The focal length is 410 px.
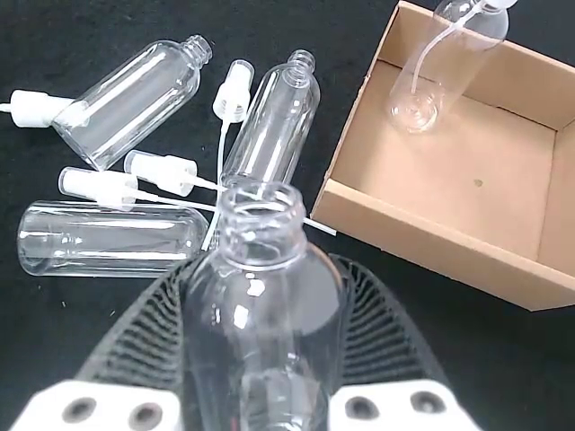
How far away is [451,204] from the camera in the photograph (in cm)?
28.1

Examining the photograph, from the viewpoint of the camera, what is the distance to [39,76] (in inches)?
10.98

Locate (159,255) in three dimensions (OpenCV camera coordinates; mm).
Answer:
(-73, 27, 244)

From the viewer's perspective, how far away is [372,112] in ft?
1.00

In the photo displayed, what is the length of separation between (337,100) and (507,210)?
14.1cm

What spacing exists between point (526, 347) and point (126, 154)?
0.27m

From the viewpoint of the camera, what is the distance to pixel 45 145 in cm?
26.5

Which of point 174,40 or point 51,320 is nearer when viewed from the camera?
point 51,320

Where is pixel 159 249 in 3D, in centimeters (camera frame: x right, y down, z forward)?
(-7.4, 2.3, 24.5)

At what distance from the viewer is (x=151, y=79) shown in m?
0.26

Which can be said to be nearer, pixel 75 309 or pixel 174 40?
pixel 75 309

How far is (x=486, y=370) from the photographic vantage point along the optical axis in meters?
0.24

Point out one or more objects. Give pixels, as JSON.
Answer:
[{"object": "cardboard box", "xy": [404, 235]}, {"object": "upright clear bottle", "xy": [261, 297]}]

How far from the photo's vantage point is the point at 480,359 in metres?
0.24

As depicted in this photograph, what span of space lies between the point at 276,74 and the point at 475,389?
226 millimetres

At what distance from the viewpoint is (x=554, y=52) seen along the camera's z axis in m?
0.34

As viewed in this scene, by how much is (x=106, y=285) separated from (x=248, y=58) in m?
0.18

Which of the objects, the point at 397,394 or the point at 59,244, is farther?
the point at 59,244
